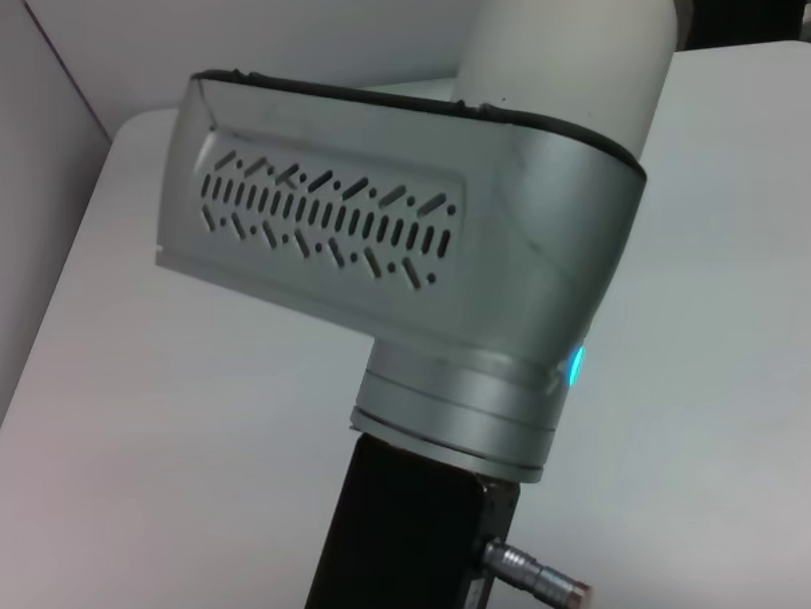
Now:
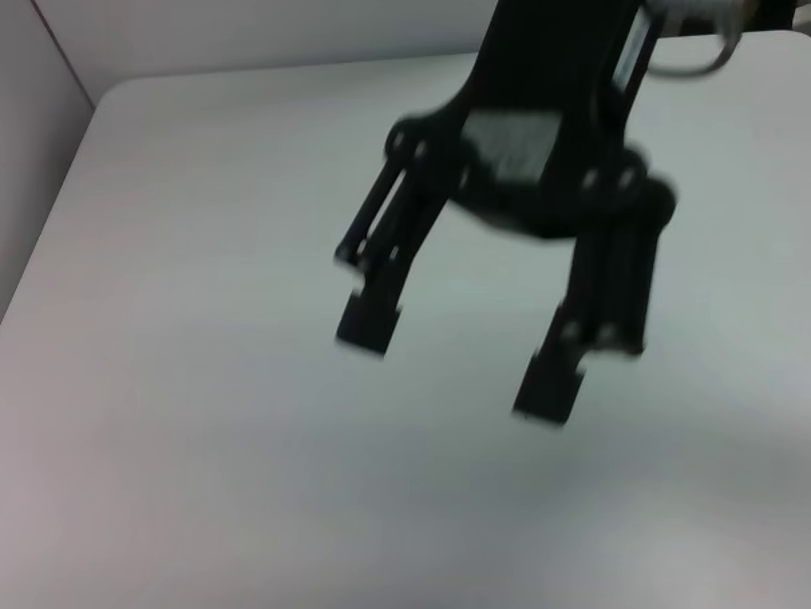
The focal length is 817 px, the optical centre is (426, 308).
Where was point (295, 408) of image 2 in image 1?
[313, 439]
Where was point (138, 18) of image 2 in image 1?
[150, 51]
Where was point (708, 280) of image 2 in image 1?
[722, 299]
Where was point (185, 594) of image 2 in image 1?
out of view
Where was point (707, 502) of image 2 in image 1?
[727, 526]
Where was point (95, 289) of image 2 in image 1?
[115, 323]
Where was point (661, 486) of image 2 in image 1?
[680, 510]
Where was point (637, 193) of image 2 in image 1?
moved
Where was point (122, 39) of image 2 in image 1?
[135, 72]
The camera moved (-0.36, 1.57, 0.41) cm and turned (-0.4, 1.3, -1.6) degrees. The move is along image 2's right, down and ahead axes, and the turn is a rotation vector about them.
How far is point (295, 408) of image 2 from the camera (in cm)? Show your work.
Same point in image 1: (313, 439)
Lens distortion: small
Corrected for the turn = (313, 439) rotated by (0.4, -1.3, 1.6) degrees = (291, 430)
Shift in y = 430 - 408 = 22 px
Pixels from centre = 430 - 308 = 122 px
Depth = (focal length * move down - pixels from centre * move ahead) / shift = (817 * 1.57 - 122 * 0.41) / 22 = (1282.69 - 50.02) / 22 = 1232.67 / 22 = 56.0 cm
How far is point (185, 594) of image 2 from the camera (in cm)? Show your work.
Same point in image 1: out of view, so can't triangulate
Depth ≈ 49.5 cm
